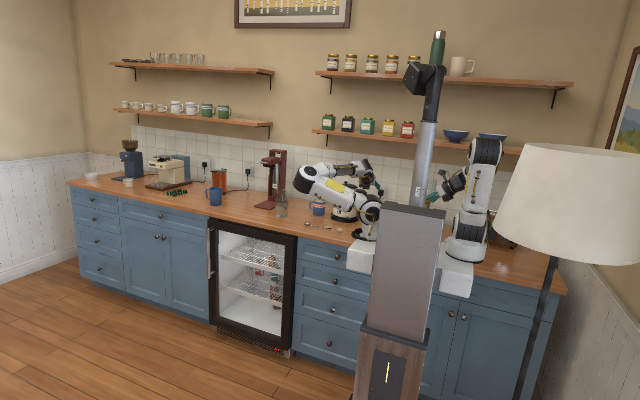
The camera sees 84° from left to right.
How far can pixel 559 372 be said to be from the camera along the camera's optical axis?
179.4 centimetres

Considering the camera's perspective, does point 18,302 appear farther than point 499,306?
Yes

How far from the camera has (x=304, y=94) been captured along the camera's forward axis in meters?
2.466

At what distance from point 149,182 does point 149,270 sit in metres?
0.692

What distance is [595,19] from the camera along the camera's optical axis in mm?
1795

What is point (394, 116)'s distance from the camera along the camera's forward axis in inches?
89.45

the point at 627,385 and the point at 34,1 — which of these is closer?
the point at 627,385

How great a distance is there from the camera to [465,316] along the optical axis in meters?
1.750

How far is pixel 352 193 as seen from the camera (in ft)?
4.381

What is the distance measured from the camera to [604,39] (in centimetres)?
179.9

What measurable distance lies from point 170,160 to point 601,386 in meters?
2.752

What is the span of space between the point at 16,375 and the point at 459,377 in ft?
8.102

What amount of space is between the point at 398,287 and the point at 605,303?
3.156 feet

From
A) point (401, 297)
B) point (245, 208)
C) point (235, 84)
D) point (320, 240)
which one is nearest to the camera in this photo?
point (401, 297)

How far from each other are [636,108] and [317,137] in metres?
1.676

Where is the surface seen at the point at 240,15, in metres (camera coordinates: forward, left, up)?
(2.497, 0.556, 1.291)

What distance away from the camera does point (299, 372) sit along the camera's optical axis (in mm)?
2211

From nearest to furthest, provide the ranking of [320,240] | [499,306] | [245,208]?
[499,306]
[320,240]
[245,208]

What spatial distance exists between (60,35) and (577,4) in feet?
12.244

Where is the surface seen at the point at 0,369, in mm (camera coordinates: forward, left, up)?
(2069, 1852, -982)

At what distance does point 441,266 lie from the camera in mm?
1174

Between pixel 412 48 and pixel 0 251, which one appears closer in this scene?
pixel 412 48

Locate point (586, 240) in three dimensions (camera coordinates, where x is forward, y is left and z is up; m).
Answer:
(0.918, -0.685, -0.104)
